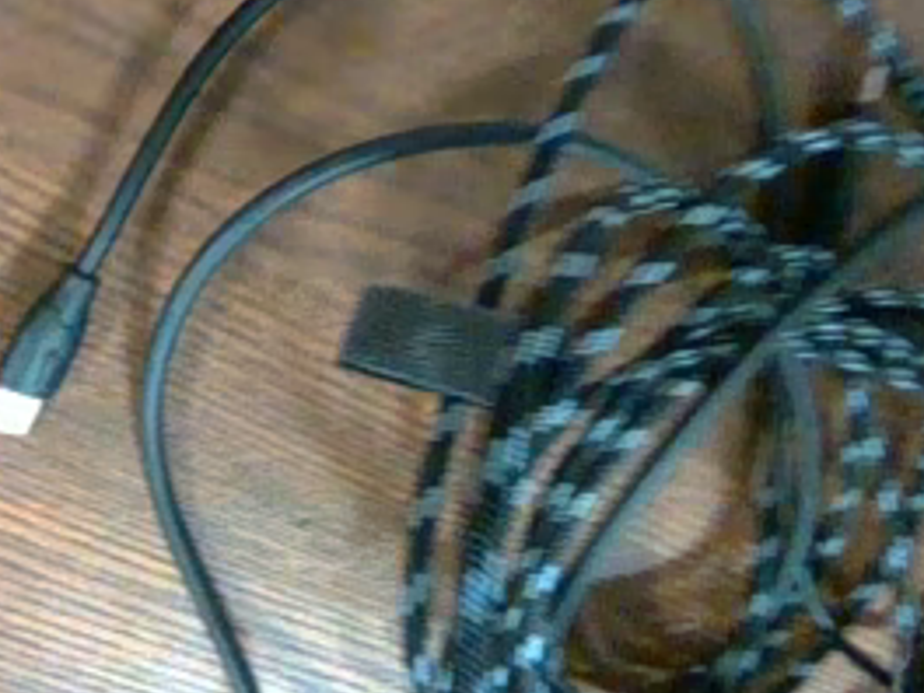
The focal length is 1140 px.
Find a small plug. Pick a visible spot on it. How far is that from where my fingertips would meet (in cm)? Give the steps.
Where the fingertips would meet: at (386, 642), depth ≈ 9.5 cm
Small plug: at (50, 337), depth ≈ 17.6 cm
Ahead = object depth - fingertip depth = 17.6 - 9.5 = 8.1 cm
Right of the fingertips ≈ -5.3 cm
Down from the fingertips ≈ -1.9 cm
Straight-line distance = sqrt(ahead^2 + right^2 + down^2) = sqrt(8.1^2 + (-5.3)^2 + (-1.9)^2) = 9.9 cm
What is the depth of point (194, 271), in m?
0.185
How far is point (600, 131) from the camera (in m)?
0.209
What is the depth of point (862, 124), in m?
0.222
